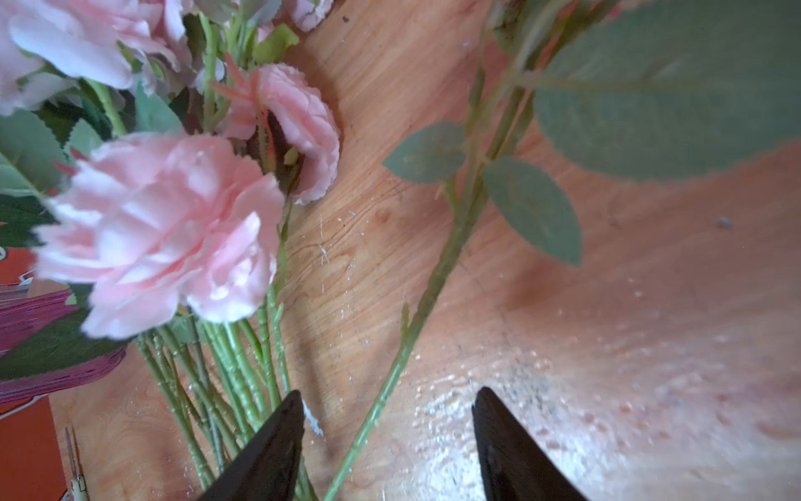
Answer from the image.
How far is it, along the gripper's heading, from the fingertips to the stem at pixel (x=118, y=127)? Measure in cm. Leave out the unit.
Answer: 7.9
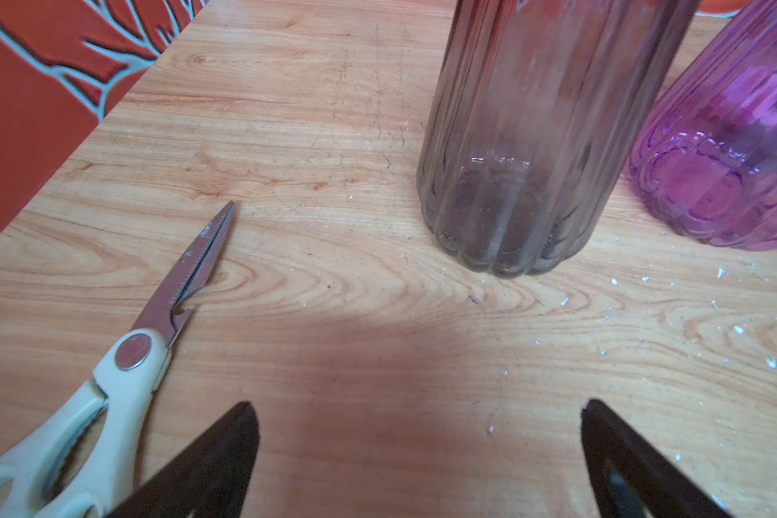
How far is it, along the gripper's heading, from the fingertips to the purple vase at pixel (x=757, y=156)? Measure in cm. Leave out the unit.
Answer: 9.0
